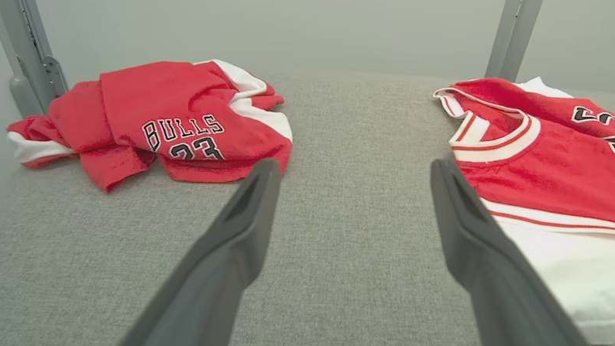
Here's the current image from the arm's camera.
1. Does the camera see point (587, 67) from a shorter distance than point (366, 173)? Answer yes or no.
no
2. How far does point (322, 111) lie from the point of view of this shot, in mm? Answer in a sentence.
In this image, the depth of point (322, 111) is roughly 402 mm.
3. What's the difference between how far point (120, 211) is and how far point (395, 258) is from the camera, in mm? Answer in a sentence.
Seen from the camera, point (120, 211) lies further off than point (395, 258) by about 38 mm.
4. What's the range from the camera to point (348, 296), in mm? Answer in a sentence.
From where the picture was taken, point (348, 296) is about 236 mm away.
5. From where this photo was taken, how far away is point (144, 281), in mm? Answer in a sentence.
Relative to the camera, point (144, 281) sits at a depth of 246 mm.
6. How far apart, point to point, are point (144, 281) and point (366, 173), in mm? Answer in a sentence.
The direct distance between point (144, 281) and point (366, 173) works out to 180 mm.
